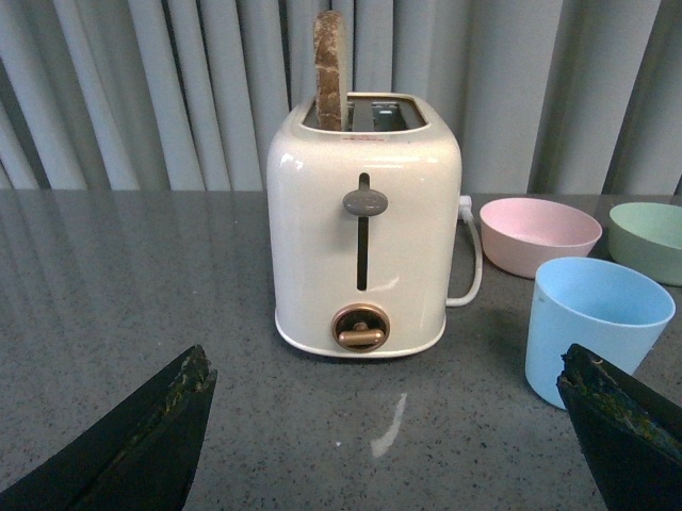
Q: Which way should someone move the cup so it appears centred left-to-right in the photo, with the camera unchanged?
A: Left.
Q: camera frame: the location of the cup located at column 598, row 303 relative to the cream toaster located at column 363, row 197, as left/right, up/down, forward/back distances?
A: Right: 165 millimeters, then down: 62 millimeters, then forward: 71 millimeters.
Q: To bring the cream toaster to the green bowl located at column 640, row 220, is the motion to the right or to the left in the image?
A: Right.
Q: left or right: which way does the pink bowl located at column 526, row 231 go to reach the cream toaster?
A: Left.
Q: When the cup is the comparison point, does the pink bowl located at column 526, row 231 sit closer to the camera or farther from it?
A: Farther.
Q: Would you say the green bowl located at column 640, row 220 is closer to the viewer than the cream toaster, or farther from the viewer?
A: Farther.
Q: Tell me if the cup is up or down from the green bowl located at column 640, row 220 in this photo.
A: Down.
